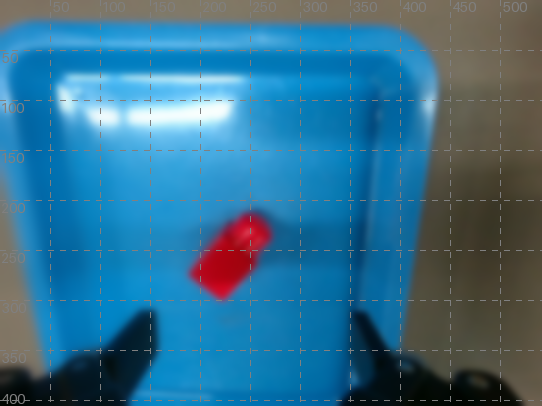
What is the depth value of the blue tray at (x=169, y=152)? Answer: The depth is 221 mm.
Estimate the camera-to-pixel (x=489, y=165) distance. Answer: Approximately 220 mm.
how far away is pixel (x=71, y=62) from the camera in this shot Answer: Approximately 197 mm.
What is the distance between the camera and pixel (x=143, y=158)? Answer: The depth is 223 mm.
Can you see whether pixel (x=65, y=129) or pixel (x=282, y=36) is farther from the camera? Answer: It's pixel (x=65, y=129).
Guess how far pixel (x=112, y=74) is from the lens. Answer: Close to 208 mm.
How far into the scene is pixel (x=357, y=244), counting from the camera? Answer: Roughly 237 mm.
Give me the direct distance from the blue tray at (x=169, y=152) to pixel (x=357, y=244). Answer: Best guess: 147 mm.
